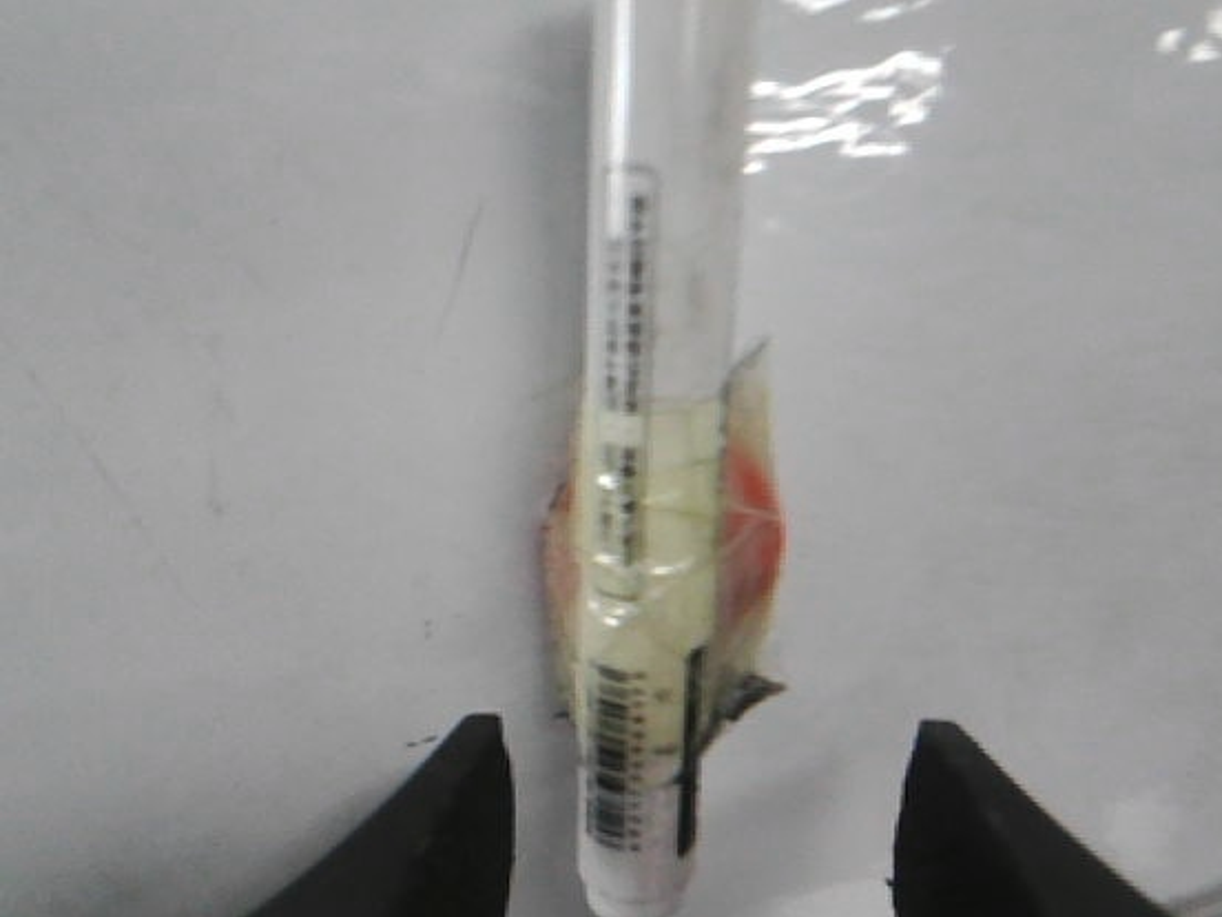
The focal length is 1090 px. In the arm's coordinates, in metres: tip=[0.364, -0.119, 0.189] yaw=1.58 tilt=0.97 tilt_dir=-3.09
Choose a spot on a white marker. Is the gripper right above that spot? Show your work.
White marker: pixel (671, 54)
Where the gripper would land: (708, 855)
Gap right in the picture ≈ -0.004 m
Gap up in the picture ≈ 0.053 m
Picture right, in the arm's axes = (cos(yaw), sin(yaw)) = (cos(1.58), sin(1.58)) = (-0.009, 1.000)
Picture up, in the arm's axes = (-sin(yaw), cos(yaw)) = (-1.000, -0.009)
Move = gap right × picture right + gap up × picture up = -0.004 × (-0.009, 1.000) + 0.053 × (-1.000, -0.009) = (-0.053, -0.004) m
Target = tip + move = (0.364, -0.119) + (-0.053, -0.004) = (0.311, -0.123) m
Distance to move = √((-0.053)² + (-0.004)²) = 0.053 m
Lined up (within 0.02 m)? 0.053 ≥ 0.02, so no
